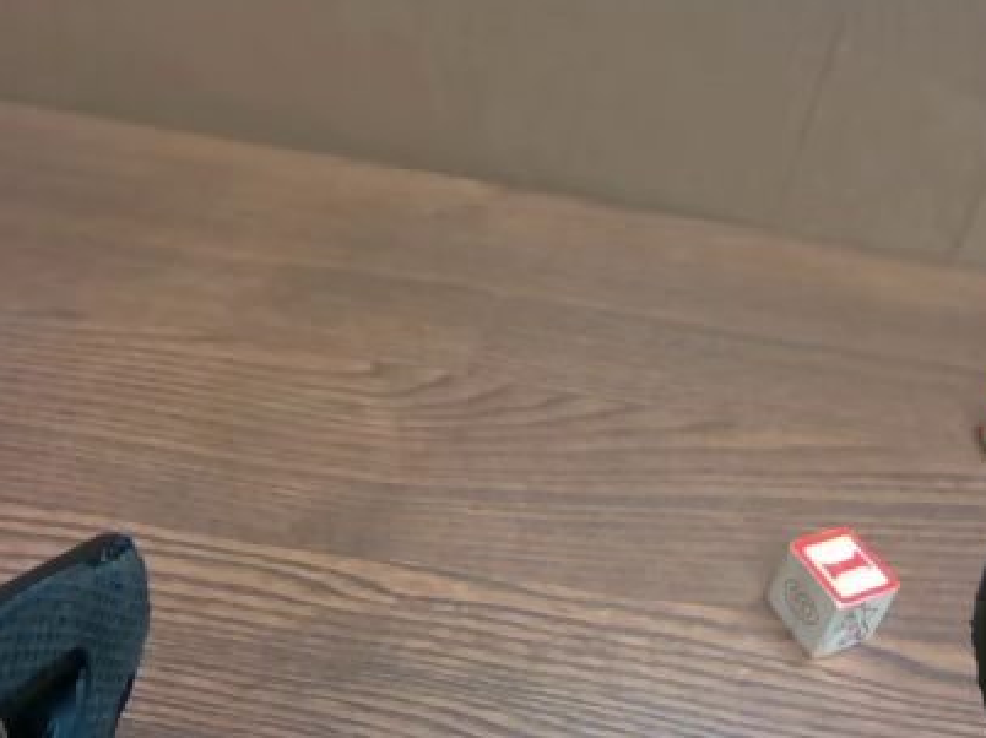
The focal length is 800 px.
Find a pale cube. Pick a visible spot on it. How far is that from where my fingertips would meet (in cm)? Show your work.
Where the fingertips would meet: pixel (541, 581), depth ≈ 9.5 cm
Pale cube: pixel (832, 589), depth ≈ 27.9 cm
Forward = object depth − fingertip depth = 27.9 − 9.5 = 18.4 cm
Right of the fingertips ≈ 10.0 cm
Down from the fingertips ≈ 6.8 cm
Total distance = √(forward² + right² + down²) = √(18.4² + 10.0² + 6.8²) = 22.0 cm
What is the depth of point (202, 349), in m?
0.386
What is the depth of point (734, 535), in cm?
33.6
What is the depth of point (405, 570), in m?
0.294
